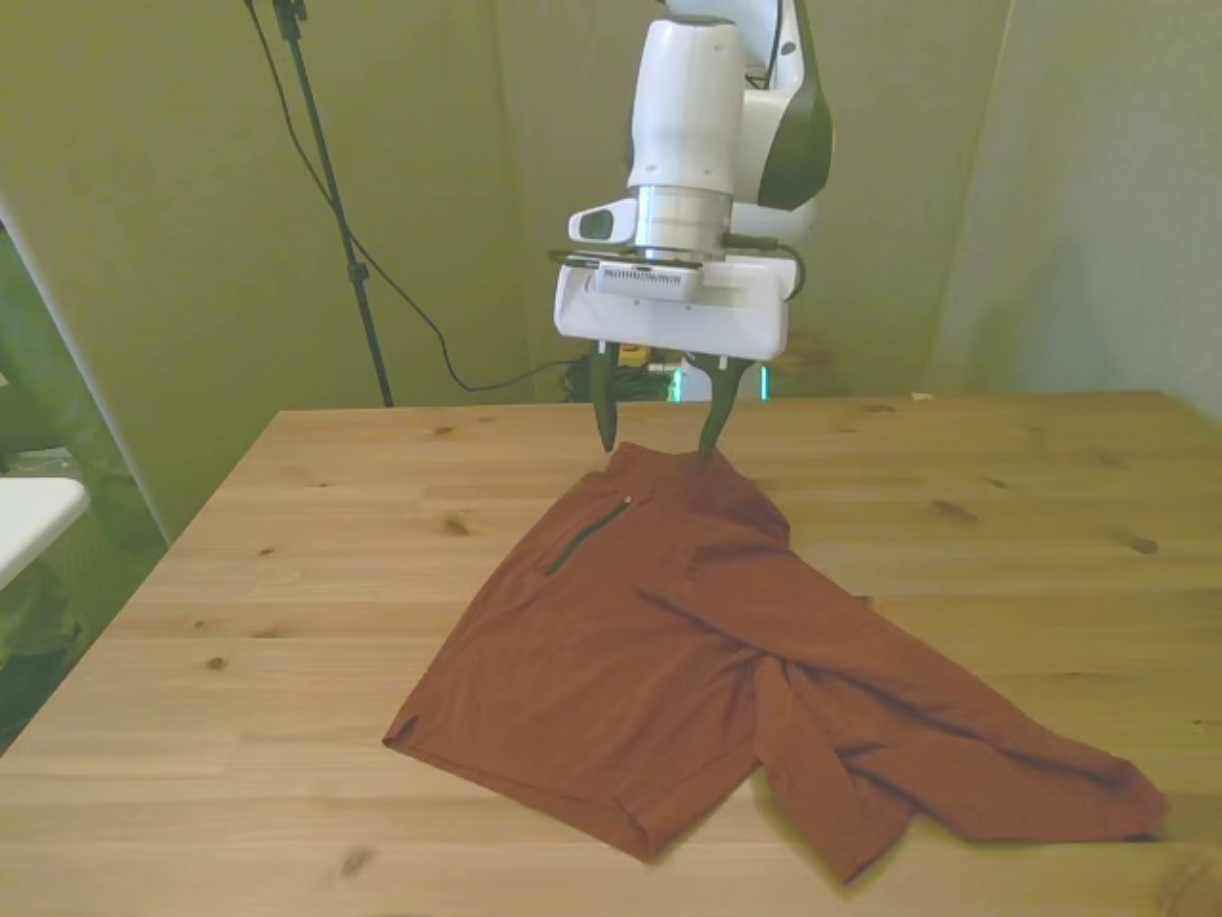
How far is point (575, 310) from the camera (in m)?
0.648
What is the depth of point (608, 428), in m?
0.666
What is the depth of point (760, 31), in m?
0.723
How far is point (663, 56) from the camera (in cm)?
55.4
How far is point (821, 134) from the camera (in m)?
0.627
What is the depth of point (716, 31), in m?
0.548
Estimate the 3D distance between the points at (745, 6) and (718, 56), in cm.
22.2
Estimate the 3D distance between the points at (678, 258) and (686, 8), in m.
0.335
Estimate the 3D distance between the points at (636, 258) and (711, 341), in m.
0.093
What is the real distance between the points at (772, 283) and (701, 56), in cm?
17.2
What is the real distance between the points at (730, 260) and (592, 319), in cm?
12.8
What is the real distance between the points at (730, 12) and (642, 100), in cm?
24.4
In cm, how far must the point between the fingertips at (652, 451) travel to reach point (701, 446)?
5.1
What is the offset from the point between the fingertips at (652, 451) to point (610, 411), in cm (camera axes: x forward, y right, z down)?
-0.3, -3.7, -3.5
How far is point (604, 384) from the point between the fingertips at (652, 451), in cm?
7.3
